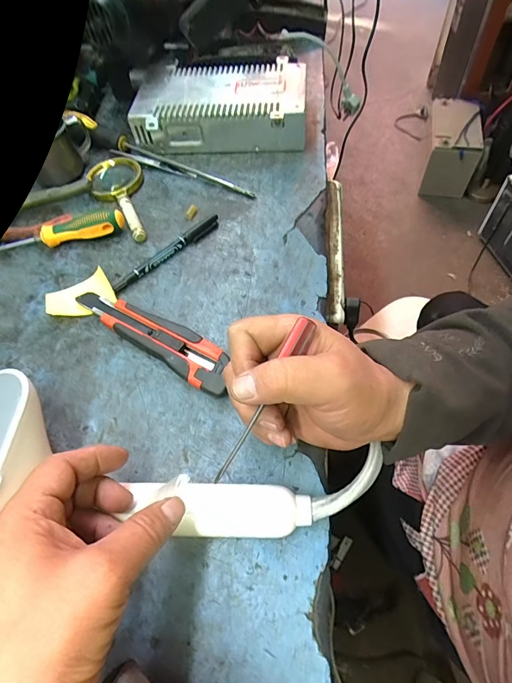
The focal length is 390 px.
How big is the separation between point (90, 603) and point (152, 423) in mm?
159

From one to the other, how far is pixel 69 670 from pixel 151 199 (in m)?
0.435

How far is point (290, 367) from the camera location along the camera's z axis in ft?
0.730

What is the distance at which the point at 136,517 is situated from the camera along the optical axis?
217 mm

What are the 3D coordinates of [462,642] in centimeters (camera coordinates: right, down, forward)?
(17.0, 24.7, 31.6)

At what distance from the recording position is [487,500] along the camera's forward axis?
323mm

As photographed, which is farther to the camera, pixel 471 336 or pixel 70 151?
pixel 70 151

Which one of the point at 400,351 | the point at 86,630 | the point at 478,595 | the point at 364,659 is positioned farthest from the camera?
the point at 364,659

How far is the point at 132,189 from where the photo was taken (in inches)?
18.32

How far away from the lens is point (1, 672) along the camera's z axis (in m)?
0.147

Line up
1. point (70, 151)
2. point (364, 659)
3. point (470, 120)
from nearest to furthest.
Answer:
point (70, 151)
point (364, 659)
point (470, 120)

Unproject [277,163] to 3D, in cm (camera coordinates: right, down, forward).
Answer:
(2.7, -22.1, 47.9)

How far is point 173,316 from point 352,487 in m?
0.219

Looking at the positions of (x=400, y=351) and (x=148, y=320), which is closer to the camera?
(x=400, y=351)

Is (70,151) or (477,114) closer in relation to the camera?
(70,151)

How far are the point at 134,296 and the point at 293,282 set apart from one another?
0.161 metres

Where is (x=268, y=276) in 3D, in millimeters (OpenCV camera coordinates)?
(13, -66, 389)

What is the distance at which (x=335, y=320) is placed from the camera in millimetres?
402

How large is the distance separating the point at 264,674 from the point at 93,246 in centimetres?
40.6

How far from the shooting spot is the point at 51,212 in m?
0.465

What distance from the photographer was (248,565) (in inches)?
10.34

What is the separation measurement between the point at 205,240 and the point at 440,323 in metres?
0.251

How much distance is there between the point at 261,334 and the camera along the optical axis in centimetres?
24.8
